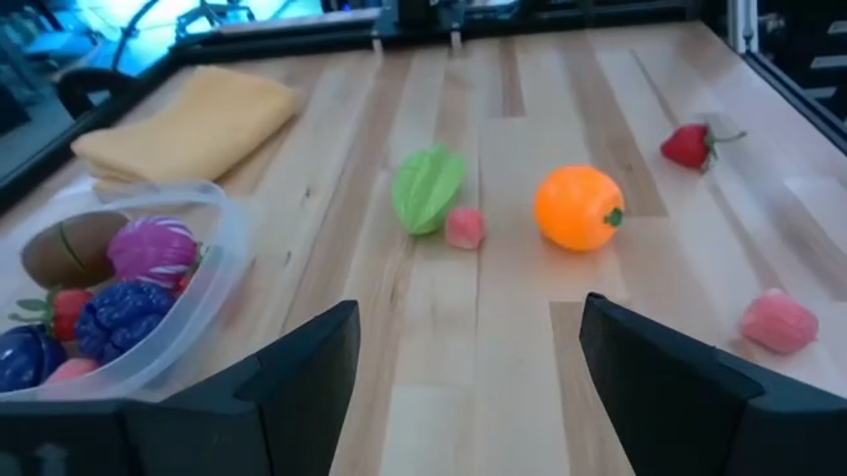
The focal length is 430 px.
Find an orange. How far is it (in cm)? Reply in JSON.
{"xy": [577, 196], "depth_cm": 26.5}
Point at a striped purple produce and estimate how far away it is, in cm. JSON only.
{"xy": [154, 245], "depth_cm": 27.0}
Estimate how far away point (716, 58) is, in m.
0.474
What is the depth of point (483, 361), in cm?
24.3
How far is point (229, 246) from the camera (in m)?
0.273
